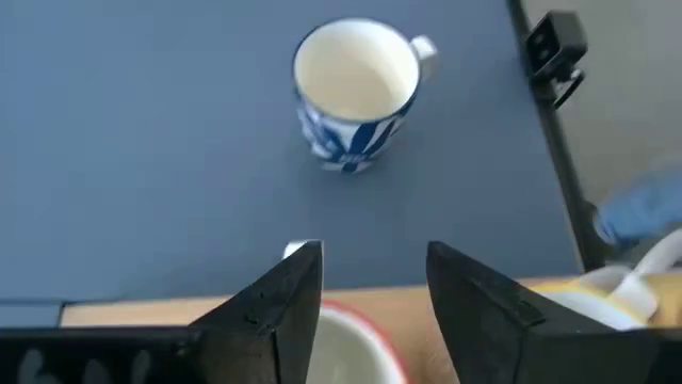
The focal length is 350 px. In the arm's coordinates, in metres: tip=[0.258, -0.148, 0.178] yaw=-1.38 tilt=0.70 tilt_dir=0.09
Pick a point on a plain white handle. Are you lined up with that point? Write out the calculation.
Plain white handle: at (422, 44)
Spot straight below the gripper: (342, 290)
Error right in the image ≈ 0.054 m
Error up in the image ≈ 0.170 m
Image right, in the arm's axes = (cos(yaw), sin(yaw)) = (cos(-1.38), sin(-1.38)) = (0.190, -0.982)
Image up, in the arm's axes = (-sin(yaw), cos(yaw)) = (0.982, 0.190)
Move = error right · image right + error up · image up = 0.054 · (0.190, -0.982) + 0.170 · (0.982, 0.190) = (0.177, -0.021) m
Target = tip + move = (0.258, -0.148) + (0.177, -0.021) = (0.435, -0.169) m
Length of the move = √(0.177² + (-0.021)²) = 0.178 m
Lined up (within 0.02 m)? 0.178 ≥ 0.02, so no
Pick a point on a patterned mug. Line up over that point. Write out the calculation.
Patterned mug: at (363, 68)
Spot straight below the gripper: (342, 290)
Error right in the image ≈ 0.013 m
Error up in the image ≈ 0.157 m
Image right, in the arm's axes = (cos(yaw), sin(yaw)) = (cos(-1.38), sin(-1.38)) = (0.190, -0.982)
Image up, in the arm's axes = (-sin(yaw), cos(yaw)) = (0.982, 0.190)
Move = error right · image right + error up · image up = 0.013 · (0.190, -0.982) + 0.157 · (0.982, 0.190) = (0.157, 0.017) m
Target = tip + move = (0.258, -0.148) + (0.157, 0.017) = (0.415, -0.131) m
Length of the move = √(0.157² + 0.017²) = 0.158 m
Lined up to begin with (within 0.02 m)? 0.158 ≥ 0.02, so no
